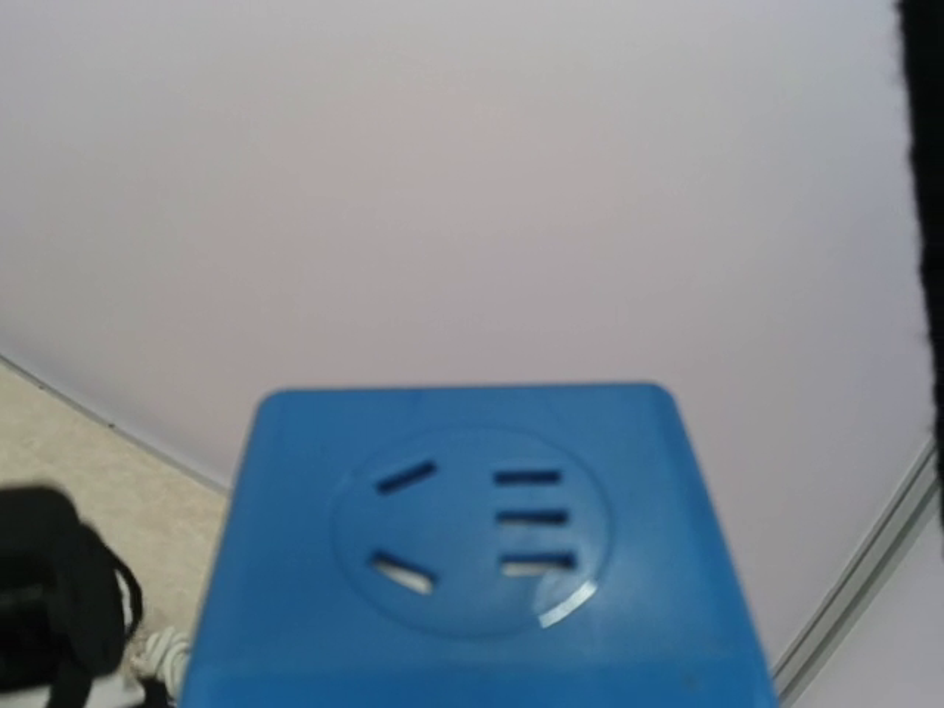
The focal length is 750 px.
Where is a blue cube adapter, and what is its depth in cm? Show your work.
Pixel: (434, 546)
Endpoints: (221, 546), (724, 546)
Span in the image = 724 − 221 = 503 px
Real span ≈ 5.5 cm
Distance = focal length × real span / span in the image = 750 × 5.5 / 503 = 8.2 cm
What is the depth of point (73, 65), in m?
0.742
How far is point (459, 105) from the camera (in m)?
0.658
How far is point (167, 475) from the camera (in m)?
0.771
